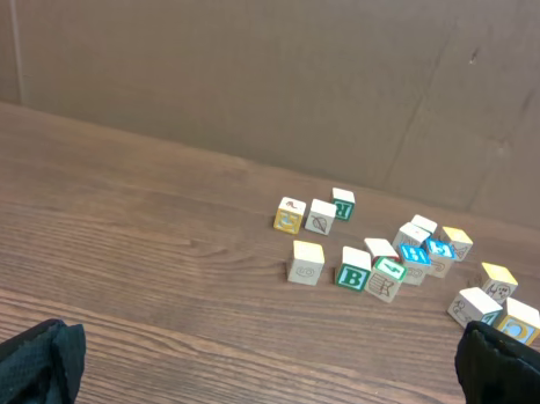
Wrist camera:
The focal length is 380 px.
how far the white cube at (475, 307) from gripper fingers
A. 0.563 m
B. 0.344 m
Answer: B
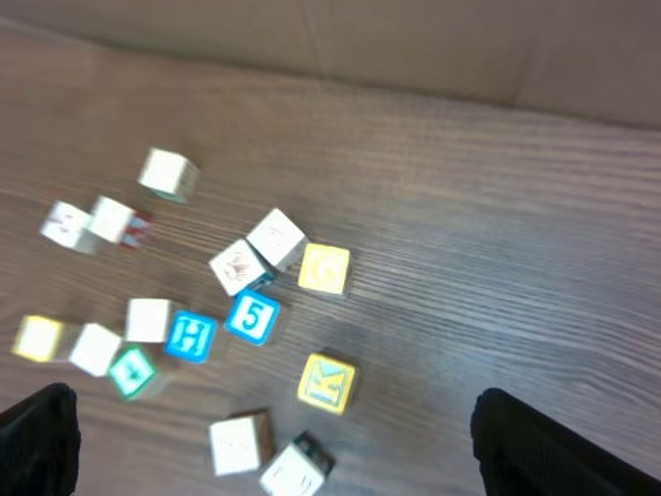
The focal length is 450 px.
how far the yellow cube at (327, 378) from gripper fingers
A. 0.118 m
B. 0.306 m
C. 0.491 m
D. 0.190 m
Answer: D
